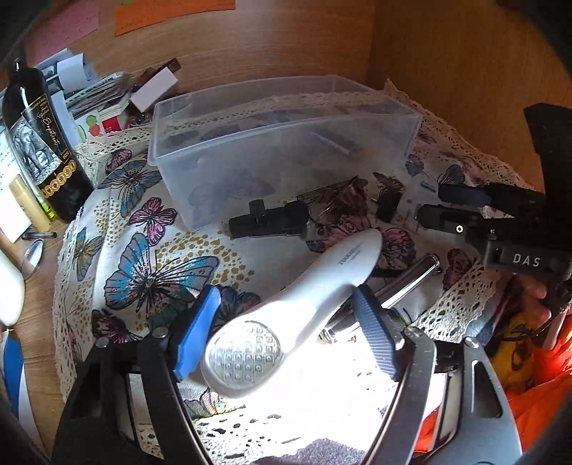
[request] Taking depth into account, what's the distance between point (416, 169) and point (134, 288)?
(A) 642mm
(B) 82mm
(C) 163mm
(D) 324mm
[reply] D
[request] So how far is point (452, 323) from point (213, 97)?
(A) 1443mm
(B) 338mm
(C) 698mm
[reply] B
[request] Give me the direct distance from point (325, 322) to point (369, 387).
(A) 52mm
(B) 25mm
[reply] A
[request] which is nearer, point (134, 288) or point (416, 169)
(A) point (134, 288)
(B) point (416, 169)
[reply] A
